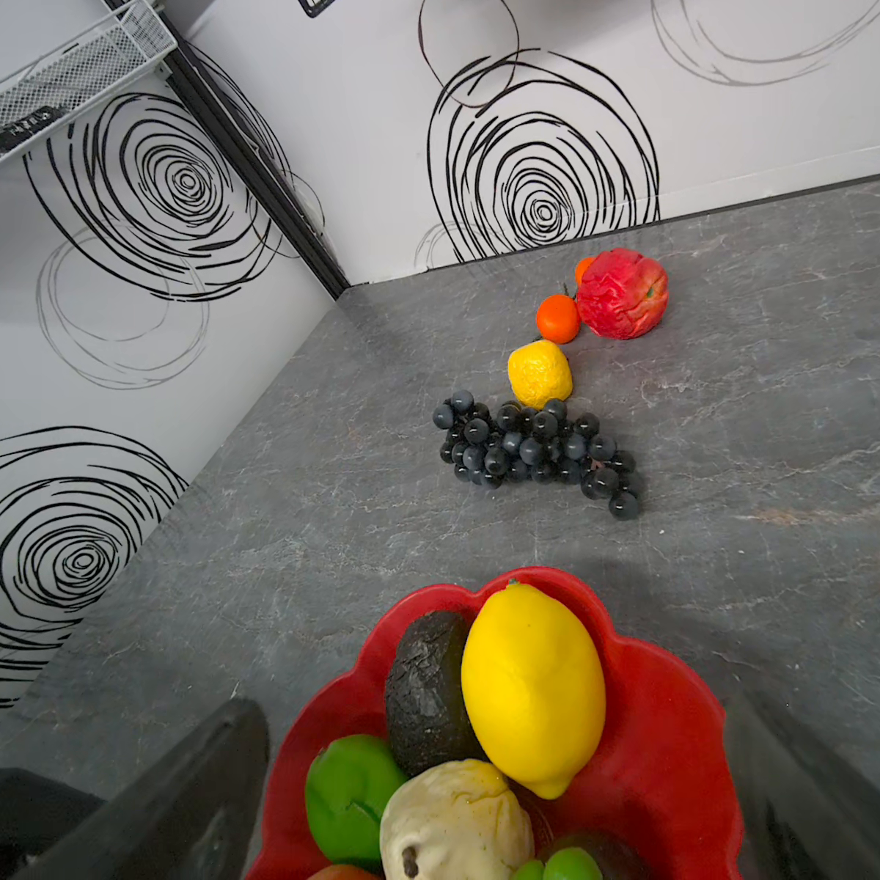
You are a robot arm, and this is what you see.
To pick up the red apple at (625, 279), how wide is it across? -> approximately 7.3 centimetres
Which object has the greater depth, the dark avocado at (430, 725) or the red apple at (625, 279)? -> the red apple
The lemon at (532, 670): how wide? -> approximately 7.3 centimetres
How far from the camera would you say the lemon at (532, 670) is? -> approximately 22.4 centimetres
